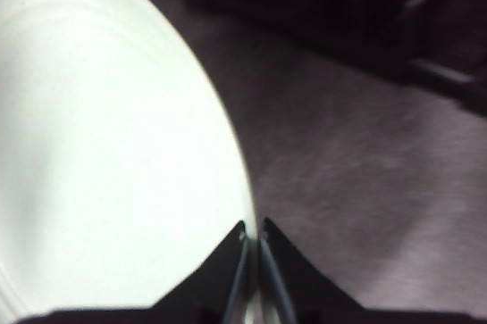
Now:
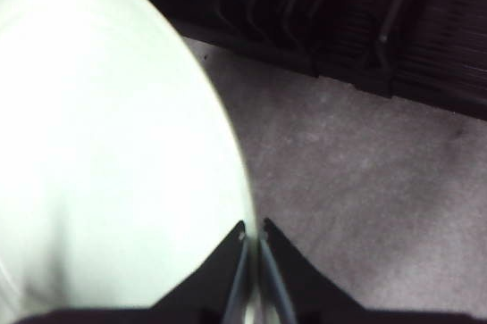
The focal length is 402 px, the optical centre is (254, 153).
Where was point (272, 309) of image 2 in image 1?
on the gripper
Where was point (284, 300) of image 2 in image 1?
on the gripper
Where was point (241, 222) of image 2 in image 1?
on the gripper
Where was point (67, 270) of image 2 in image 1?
out of view
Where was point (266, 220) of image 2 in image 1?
on the gripper
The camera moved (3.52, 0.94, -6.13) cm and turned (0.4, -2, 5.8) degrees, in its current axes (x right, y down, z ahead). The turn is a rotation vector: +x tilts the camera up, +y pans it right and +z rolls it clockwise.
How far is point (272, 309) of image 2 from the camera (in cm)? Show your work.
Same point in image 1: it moves with the camera, so can't triangulate
Depth ≈ 9.6 cm
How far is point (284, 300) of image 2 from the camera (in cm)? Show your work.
Same point in image 1: it moves with the camera, so can't triangulate
Depth ≈ 8.3 cm
